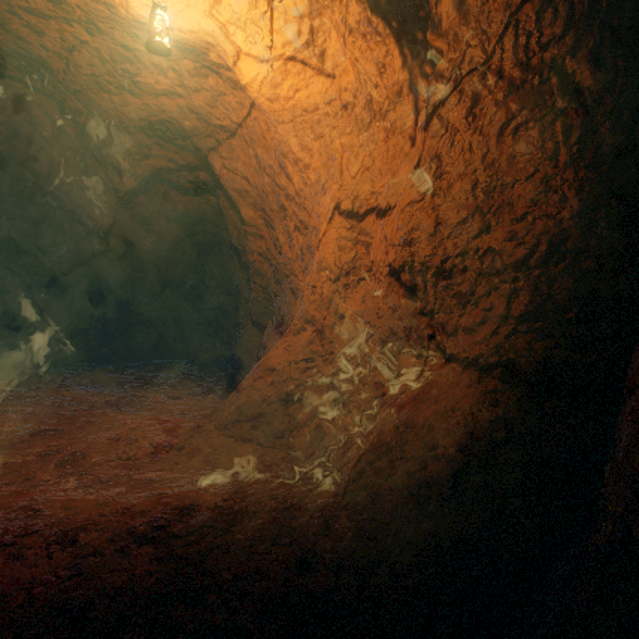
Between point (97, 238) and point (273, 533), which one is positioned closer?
point (273, 533)

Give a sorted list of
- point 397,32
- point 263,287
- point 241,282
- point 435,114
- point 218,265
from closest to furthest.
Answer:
point 435,114
point 397,32
point 263,287
point 241,282
point 218,265

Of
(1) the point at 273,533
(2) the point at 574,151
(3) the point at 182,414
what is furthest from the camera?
(3) the point at 182,414

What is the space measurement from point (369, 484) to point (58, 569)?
1.62 meters

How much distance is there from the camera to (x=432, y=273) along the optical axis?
339cm

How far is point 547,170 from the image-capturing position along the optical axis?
110 inches

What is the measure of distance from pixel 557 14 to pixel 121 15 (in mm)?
5004

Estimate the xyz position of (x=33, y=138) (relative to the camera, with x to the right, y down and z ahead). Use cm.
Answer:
(-463, -294, 846)

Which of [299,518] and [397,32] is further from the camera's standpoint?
[397,32]

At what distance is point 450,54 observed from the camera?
139 inches

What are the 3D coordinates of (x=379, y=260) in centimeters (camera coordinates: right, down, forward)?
(56, -53, 433)

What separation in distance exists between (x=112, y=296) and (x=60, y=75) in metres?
3.73

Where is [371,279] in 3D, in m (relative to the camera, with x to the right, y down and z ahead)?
(0.52, -0.38, 4.67)

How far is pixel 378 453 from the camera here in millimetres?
3030

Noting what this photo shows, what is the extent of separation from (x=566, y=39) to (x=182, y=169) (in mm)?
7040

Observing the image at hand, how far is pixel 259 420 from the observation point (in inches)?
195

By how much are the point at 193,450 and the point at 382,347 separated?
202 cm

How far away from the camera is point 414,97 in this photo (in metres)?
4.20

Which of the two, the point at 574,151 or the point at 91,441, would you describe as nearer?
the point at 574,151

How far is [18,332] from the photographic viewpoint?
8.73 m

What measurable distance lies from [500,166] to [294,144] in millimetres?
3602

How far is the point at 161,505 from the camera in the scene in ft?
9.02

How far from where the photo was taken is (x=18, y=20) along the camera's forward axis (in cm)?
655
